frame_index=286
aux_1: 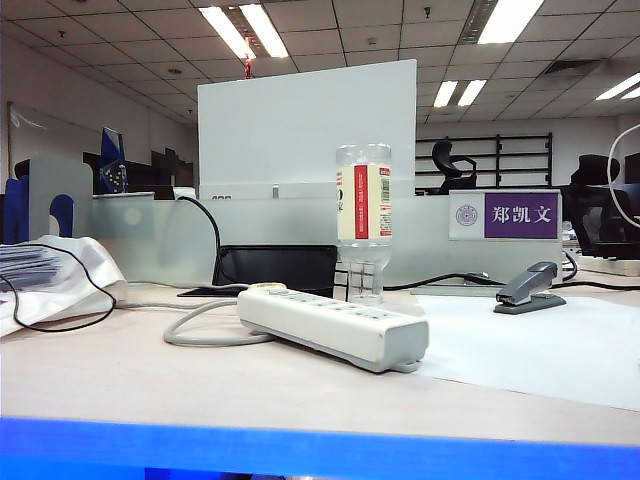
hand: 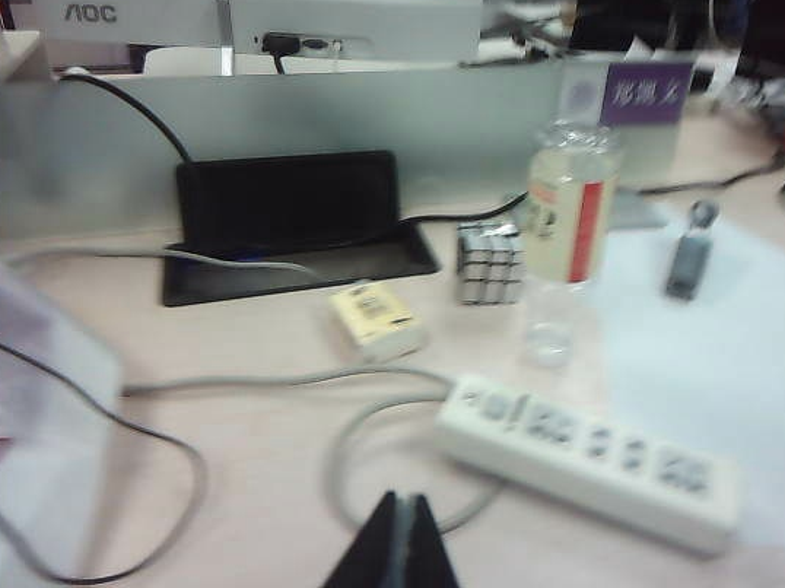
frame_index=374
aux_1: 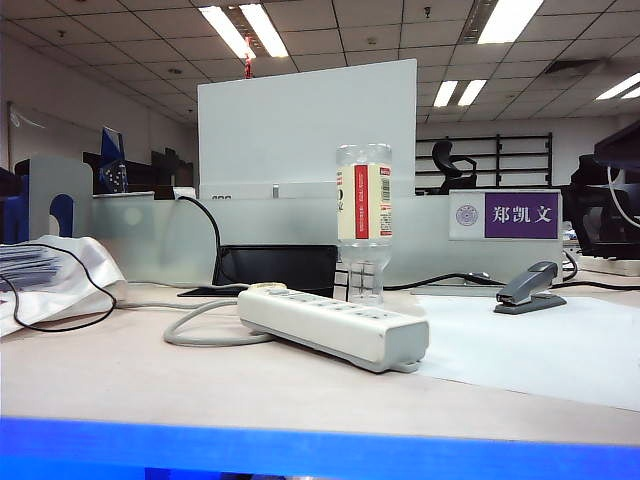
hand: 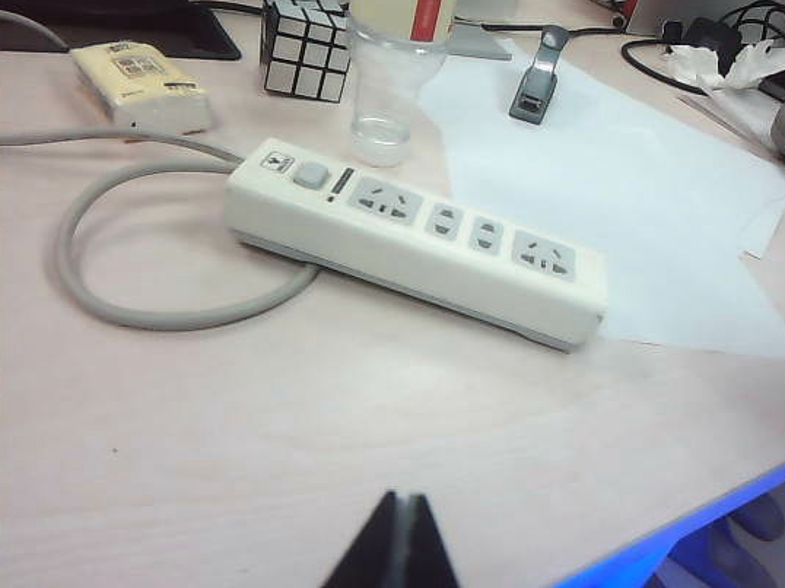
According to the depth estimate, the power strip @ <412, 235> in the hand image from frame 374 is 32.3 centimeters from the camera.
